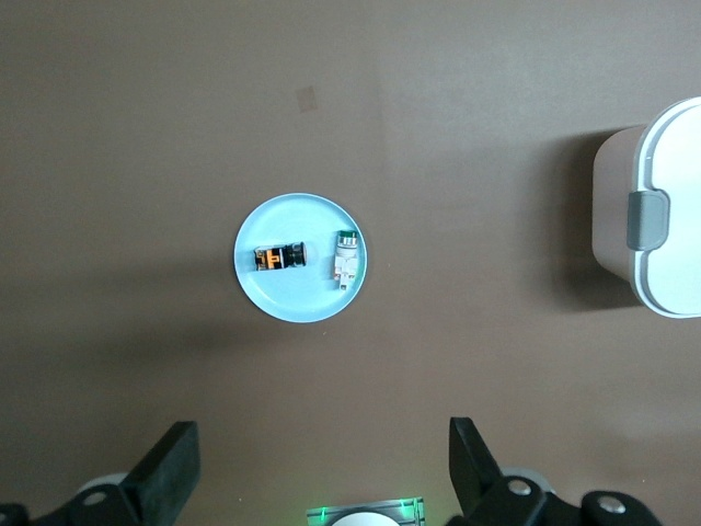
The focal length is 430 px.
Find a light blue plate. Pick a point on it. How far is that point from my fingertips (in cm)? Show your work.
Where the fingertips would meet: at (327, 428), depth ≈ 16.4 cm
Light blue plate: at (302, 295), depth ≈ 61.8 cm
Ahead = object depth - fingertip depth = 61.8 - 16.4 = 45.4 cm
Right of the fingertips ≈ -6.4 cm
Down from the fingertips ≈ -2.2 cm
Straight-line distance = √(ahead² + right² + down²) = √(45.4² + (-6.4)² + (-2.2)²) = 45.9 cm
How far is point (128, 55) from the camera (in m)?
0.546
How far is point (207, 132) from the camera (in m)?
0.569
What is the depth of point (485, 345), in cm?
64.5
